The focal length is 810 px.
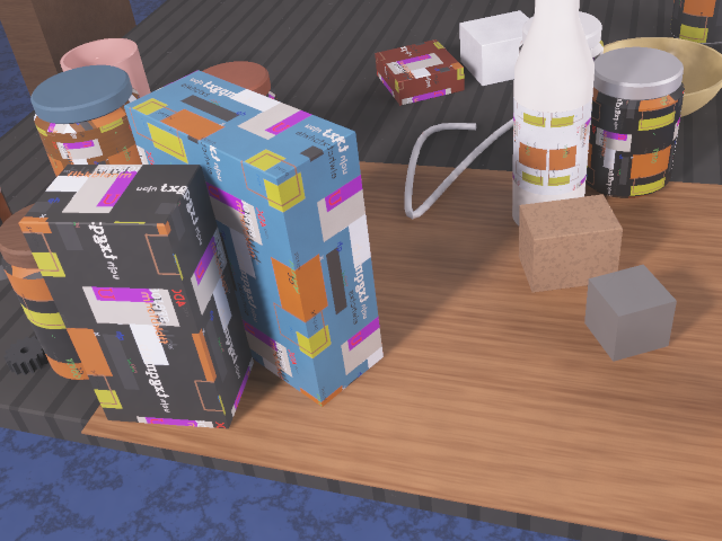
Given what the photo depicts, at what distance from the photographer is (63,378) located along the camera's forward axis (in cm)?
61.3

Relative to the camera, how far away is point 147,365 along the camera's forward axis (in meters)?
0.526

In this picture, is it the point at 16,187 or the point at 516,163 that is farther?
the point at 16,187

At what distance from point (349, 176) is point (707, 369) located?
0.917 feet

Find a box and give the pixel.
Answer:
(492, 46)

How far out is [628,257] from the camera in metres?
0.651

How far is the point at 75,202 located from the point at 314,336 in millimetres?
167

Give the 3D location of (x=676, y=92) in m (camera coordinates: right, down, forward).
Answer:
(0.256, -0.144, 0.660)

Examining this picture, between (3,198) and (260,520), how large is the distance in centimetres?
69.9

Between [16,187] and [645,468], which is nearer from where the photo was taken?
[645,468]

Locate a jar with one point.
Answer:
(634,121)

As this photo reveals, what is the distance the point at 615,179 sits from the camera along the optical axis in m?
0.699

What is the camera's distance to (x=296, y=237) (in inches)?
18.65

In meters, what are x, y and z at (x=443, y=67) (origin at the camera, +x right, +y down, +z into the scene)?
(0.091, -0.224, 0.893)

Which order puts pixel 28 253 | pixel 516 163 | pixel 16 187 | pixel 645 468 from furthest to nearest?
pixel 16 187, pixel 516 163, pixel 28 253, pixel 645 468

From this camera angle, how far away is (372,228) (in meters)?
0.719

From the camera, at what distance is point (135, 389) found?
1.784ft

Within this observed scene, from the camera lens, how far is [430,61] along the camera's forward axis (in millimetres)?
907

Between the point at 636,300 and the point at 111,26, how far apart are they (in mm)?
1531
